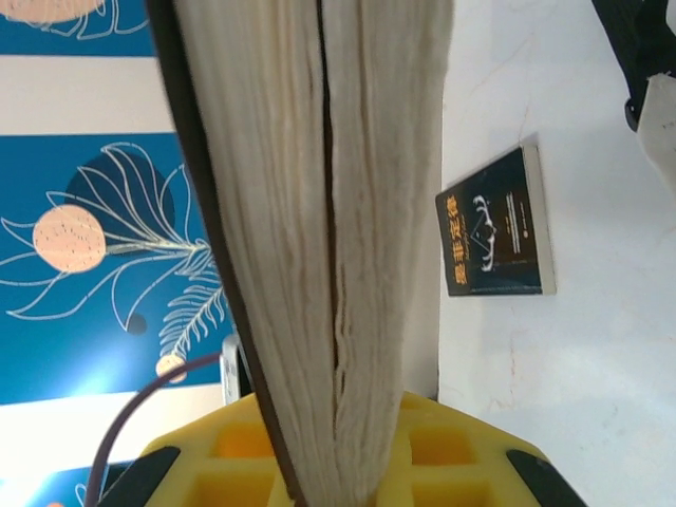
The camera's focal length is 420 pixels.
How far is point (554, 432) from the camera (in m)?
0.402
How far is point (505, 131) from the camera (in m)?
0.452
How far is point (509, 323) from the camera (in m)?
0.468
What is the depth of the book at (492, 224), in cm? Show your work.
Actual size ~ 14.5 cm
Edges: (485, 166), (502, 293)
Size in the image = sqrt((502 - 485)**2 + (293 - 166)**2) = 128 px
Distance from the camera = focal length * actual size / size in the image = 420 * 14.5 / 128 = 47.6 cm
